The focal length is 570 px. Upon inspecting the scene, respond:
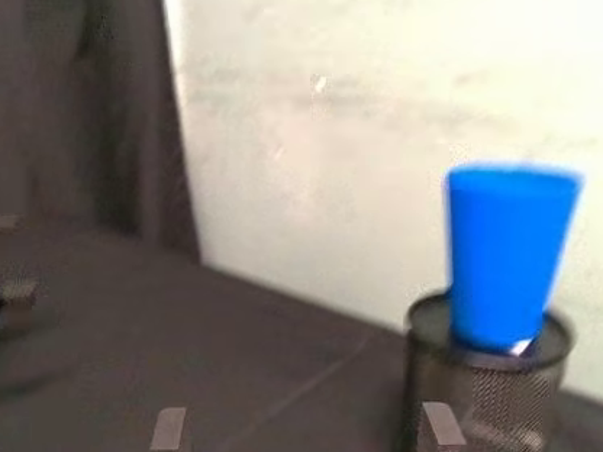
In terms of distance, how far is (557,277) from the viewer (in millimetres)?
679

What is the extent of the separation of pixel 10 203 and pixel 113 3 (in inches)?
13.59

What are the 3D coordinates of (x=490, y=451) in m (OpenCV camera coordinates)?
(0.094, 0.113, 0.289)

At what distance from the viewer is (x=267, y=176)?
95.1 cm

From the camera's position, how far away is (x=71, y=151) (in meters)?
0.86

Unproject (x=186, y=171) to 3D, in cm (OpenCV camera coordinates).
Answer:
(-20.7, -9.7, 101.6)

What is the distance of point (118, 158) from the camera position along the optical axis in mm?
924

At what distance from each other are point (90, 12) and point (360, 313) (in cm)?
61.6

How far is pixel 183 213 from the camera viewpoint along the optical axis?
1.01 metres

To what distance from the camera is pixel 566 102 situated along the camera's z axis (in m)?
0.63

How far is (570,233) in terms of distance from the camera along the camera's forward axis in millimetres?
657

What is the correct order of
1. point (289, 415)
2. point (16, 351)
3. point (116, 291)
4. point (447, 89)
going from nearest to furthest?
point (289, 415)
point (16, 351)
point (116, 291)
point (447, 89)

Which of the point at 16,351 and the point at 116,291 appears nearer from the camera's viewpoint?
the point at 16,351

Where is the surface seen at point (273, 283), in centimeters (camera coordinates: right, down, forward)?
(-5.1, 10.1, 100.4)

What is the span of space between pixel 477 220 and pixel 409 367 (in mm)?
92

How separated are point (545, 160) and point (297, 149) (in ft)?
1.21

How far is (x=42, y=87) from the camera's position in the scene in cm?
81.1

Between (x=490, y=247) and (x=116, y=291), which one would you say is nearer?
(x=490, y=247)

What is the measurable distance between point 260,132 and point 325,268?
24.6cm

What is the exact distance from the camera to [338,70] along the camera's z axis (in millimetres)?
808

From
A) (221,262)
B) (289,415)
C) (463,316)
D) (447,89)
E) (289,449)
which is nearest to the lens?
(463,316)

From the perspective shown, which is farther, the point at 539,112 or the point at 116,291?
the point at 539,112

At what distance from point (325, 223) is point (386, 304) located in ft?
0.51
